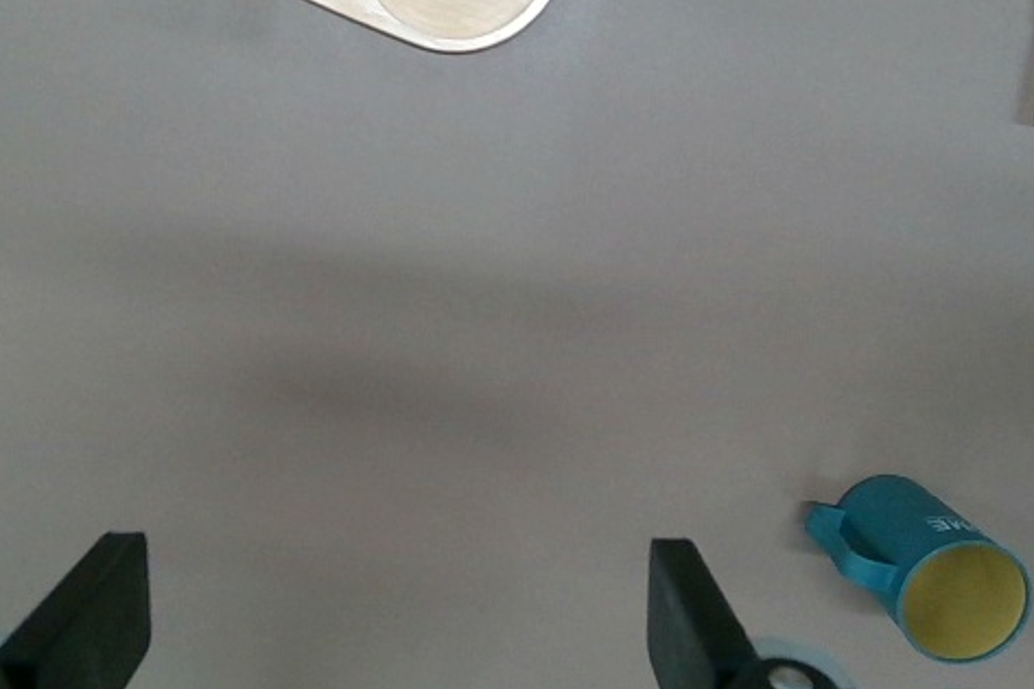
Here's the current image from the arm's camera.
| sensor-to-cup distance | 51.1 centimetres |
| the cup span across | 7.1 centimetres |
